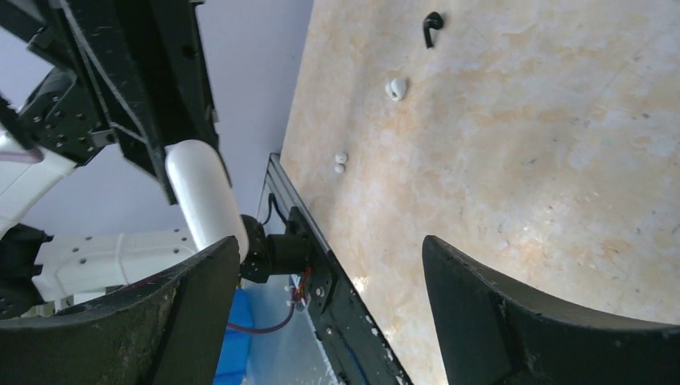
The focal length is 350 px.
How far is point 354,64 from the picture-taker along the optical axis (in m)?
0.47

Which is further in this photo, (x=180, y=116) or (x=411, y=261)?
(x=411, y=261)

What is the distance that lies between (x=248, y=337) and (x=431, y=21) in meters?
0.77

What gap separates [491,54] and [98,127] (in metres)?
0.29

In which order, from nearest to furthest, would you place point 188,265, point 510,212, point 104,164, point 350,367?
point 188,265, point 510,212, point 350,367, point 104,164

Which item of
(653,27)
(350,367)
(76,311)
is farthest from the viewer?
(350,367)

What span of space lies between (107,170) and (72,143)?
1.446 ft

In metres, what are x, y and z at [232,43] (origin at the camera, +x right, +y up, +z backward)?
(-0.200, 0.282, -0.644)

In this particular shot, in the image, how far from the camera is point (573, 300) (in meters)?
0.21

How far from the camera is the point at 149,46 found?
20.1 centimetres

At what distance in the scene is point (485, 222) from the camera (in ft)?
0.87

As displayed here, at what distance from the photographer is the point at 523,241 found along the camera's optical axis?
0.779ft

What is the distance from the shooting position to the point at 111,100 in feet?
0.67

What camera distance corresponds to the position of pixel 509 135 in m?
0.25

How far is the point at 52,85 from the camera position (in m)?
0.27

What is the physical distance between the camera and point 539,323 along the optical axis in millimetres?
65

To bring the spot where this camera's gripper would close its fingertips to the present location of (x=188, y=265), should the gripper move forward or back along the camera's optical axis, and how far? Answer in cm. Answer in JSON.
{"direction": "back", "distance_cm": 4.5}

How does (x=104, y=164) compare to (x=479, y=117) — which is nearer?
(x=479, y=117)

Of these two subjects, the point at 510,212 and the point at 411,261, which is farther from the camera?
the point at 411,261

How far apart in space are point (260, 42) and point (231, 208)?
584mm

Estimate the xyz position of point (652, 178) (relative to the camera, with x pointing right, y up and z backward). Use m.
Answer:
(0.160, 0.008, -0.176)

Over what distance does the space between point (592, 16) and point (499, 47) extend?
64mm

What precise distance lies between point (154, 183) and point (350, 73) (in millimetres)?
484

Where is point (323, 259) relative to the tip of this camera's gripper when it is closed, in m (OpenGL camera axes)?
(-0.020, -0.072, -0.347)

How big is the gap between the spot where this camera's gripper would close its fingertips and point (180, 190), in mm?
76

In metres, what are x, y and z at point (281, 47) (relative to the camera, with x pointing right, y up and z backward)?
(-0.115, 0.289, -0.680)

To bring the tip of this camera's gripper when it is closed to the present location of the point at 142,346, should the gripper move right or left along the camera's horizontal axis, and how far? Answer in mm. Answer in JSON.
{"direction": "left", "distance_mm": 39}
